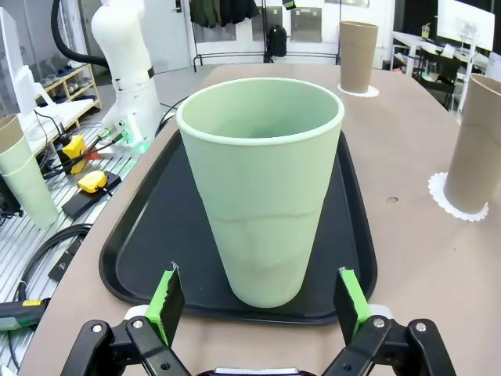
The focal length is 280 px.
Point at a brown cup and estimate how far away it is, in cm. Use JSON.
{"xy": [357, 35], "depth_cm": 48.5}
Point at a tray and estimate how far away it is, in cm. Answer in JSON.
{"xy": [162, 229], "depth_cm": 30.0}
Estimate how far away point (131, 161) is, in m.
0.68
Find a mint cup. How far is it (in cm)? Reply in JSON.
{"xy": [267, 149], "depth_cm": 11.2}
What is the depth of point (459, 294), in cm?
20.9
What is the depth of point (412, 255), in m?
0.25
